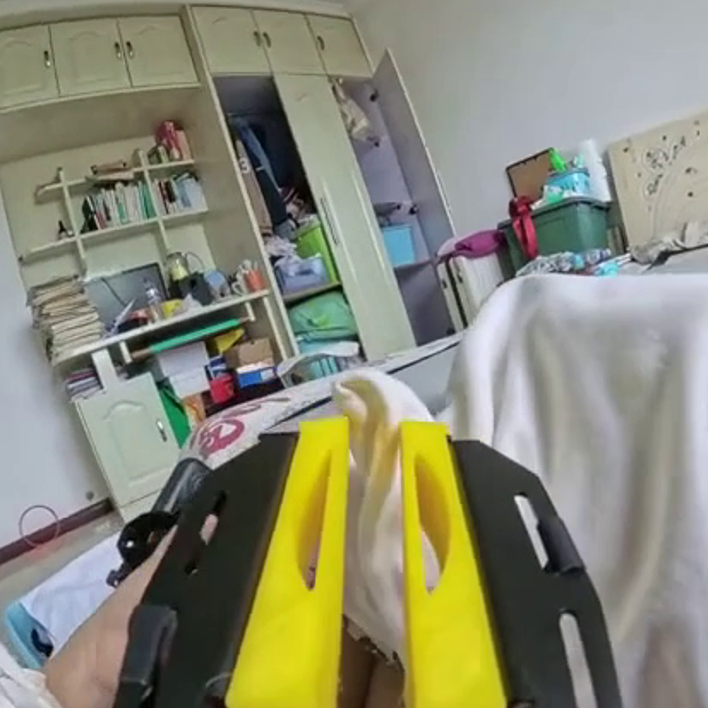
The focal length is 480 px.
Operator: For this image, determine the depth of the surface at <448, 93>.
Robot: 11.0 feet
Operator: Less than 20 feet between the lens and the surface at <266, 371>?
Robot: yes
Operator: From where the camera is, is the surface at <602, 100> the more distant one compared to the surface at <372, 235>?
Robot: no
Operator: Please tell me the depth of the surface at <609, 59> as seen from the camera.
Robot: 7.9 feet
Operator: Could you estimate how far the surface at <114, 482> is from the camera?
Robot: 8.1 feet
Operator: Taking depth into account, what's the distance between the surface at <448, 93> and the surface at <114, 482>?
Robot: 11.3 feet
